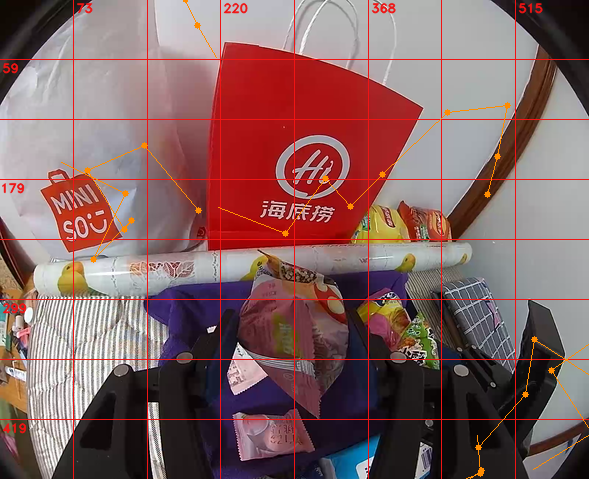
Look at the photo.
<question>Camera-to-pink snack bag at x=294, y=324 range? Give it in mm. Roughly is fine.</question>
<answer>Around 99mm</answer>
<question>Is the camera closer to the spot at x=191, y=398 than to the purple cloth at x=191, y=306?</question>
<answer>Yep</answer>
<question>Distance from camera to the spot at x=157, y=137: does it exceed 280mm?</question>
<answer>Nope</answer>
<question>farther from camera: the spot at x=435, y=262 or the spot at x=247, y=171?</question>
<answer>The spot at x=435, y=262</answer>
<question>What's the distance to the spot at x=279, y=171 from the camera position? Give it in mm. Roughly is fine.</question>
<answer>Around 229mm</answer>
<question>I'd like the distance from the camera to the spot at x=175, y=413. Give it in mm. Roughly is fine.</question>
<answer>Around 48mm</answer>
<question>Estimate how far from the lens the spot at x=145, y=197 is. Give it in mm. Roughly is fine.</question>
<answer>Around 184mm</answer>
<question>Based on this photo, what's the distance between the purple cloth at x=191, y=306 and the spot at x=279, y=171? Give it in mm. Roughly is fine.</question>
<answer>Around 175mm</answer>
